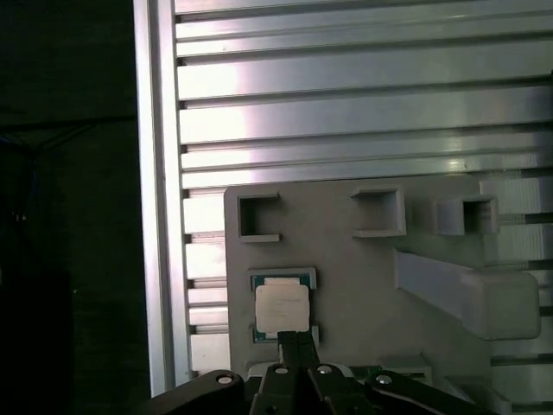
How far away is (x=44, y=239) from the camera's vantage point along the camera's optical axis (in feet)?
3.80

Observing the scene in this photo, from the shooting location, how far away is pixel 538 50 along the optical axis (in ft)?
0.97

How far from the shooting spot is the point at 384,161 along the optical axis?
0.980ft

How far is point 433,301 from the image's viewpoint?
0.715 feet

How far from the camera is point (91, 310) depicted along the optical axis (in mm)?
1141

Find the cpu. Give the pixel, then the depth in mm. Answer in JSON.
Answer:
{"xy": [282, 308], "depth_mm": 275}

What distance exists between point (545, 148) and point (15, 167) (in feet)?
4.50

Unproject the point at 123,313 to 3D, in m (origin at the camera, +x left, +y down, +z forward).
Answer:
(0.503, 0.341, 1.136)

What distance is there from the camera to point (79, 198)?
1158mm

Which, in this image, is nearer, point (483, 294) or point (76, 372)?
point (483, 294)

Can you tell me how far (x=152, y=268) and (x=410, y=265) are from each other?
215mm

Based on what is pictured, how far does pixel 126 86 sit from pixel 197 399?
1.27 m

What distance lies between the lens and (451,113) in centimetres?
29.7

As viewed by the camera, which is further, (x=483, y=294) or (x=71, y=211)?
(x=71, y=211)

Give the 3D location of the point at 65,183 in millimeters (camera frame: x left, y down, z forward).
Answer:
(717, -93, 1162)

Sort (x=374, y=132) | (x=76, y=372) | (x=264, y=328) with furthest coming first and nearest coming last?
1. (x=76, y=372)
2. (x=374, y=132)
3. (x=264, y=328)

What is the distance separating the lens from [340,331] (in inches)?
11.36

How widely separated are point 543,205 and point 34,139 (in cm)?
131.2
